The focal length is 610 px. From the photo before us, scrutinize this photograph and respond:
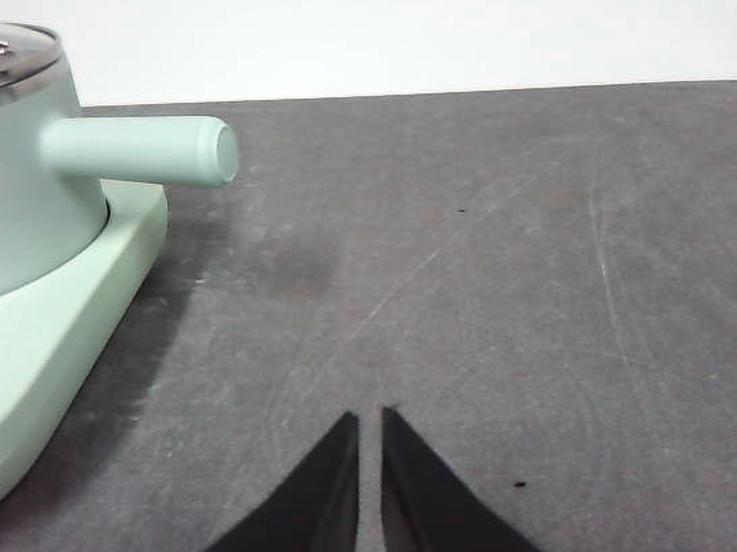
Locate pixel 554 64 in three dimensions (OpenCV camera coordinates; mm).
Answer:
(207, -237, 686)

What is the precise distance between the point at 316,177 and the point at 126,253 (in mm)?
226

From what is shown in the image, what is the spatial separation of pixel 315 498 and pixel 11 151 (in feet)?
0.80

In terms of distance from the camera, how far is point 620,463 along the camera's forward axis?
0.842ft

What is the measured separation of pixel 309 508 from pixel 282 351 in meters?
0.24

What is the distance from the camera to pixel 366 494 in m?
0.25

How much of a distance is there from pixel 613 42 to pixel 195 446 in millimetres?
627

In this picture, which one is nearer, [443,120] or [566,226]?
[566,226]

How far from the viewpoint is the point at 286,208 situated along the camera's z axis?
46.9 cm

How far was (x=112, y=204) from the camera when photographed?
0.35 metres

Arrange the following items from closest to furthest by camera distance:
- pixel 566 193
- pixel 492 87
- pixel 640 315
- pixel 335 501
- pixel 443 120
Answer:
pixel 335 501 → pixel 640 315 → pixel 566 193 → pixel 443 120 → pixel 492 87

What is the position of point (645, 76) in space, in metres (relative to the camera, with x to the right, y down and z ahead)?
(0.314, -0.226, 0.696)

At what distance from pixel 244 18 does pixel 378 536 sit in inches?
22.98

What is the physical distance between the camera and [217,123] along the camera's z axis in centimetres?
27.0

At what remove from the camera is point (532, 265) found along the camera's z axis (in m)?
0.39

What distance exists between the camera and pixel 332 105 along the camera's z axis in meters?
0.68

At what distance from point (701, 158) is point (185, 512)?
1.621ft

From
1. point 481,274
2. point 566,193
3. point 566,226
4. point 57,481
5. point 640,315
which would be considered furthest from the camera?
point 566,193

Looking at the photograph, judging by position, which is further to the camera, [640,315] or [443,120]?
[443,120]

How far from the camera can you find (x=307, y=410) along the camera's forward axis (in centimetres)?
28.8

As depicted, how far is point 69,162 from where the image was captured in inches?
11.07

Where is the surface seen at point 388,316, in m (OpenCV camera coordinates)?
(0.011, 0.023, 0.349)

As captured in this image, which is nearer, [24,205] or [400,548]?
[400,548]
